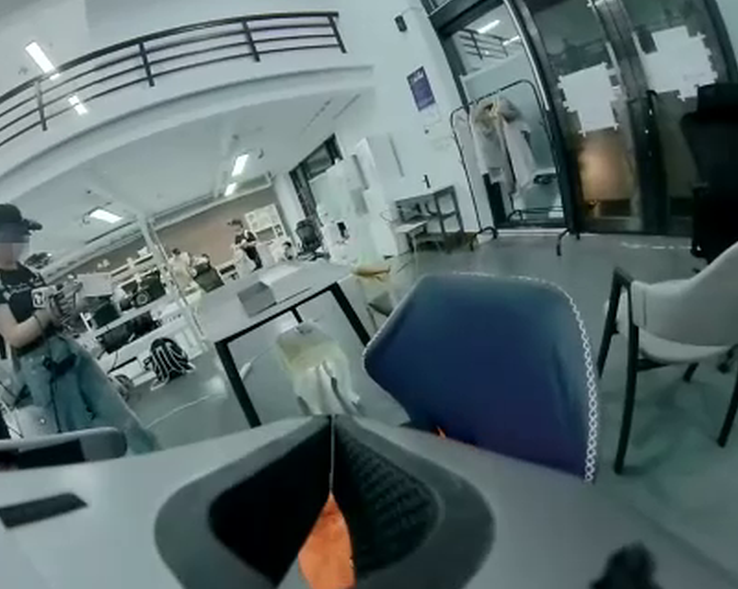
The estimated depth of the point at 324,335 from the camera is 1.3 m.
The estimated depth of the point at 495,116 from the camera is 2.2 m.
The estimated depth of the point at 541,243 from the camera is 2.6 m.
